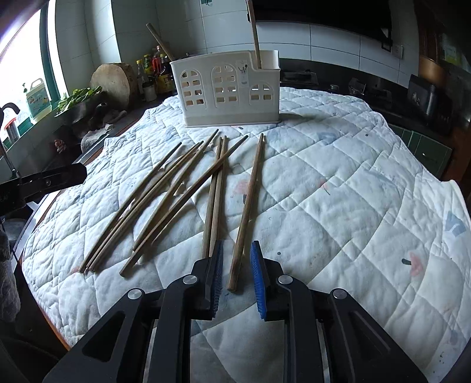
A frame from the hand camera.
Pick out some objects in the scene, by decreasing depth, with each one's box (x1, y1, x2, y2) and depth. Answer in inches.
white plastic basket: [171, 50, 280, 127]; 10.6 in
wooden chopstick: [79, 142, 182, 273]; 8.5 in
wooden chopstick: [133, 129, 218, 250]; 7.8 in
wooden chopstick: [208, 136, 228, 257]; 7.4 in
wooden chopstick: [201, 138, 223, 258]; 5.9 in

